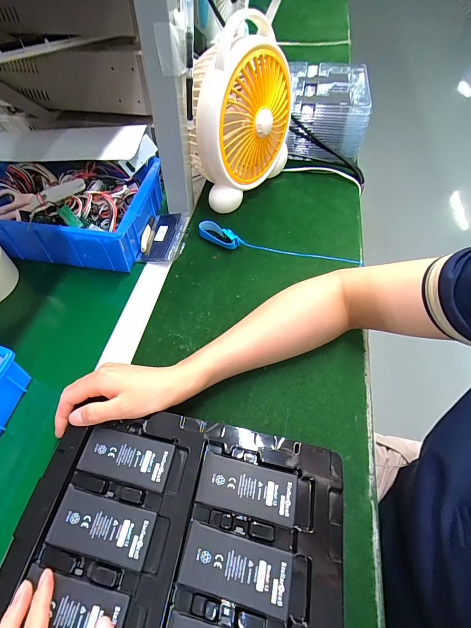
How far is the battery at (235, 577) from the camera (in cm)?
25.8
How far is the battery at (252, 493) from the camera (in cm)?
29.1
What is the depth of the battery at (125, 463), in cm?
30.9
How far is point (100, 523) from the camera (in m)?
0.275
